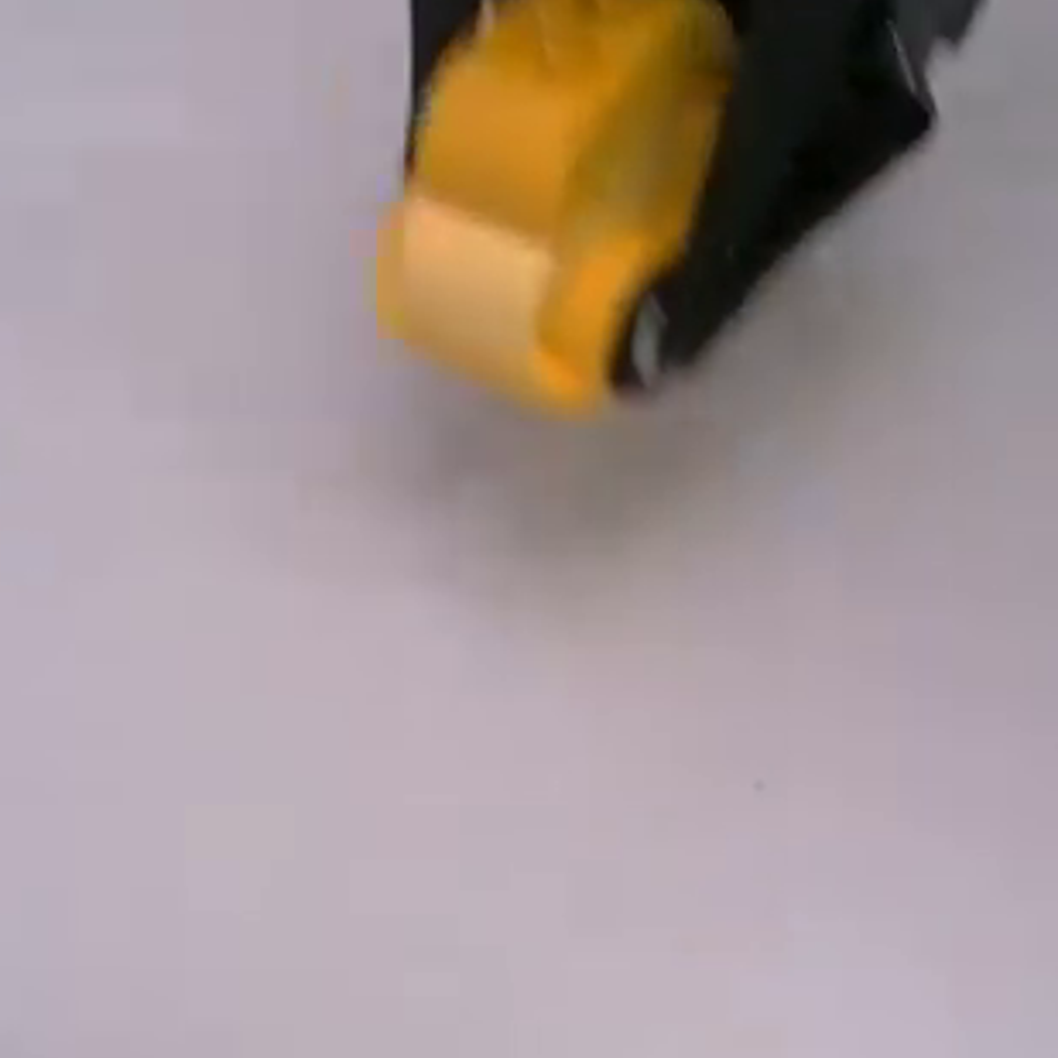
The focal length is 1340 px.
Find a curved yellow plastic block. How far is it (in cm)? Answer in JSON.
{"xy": [570, 118], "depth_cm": 22.8}
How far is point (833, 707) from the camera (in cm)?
27.2
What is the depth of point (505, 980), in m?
0.248
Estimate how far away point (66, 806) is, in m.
0.282
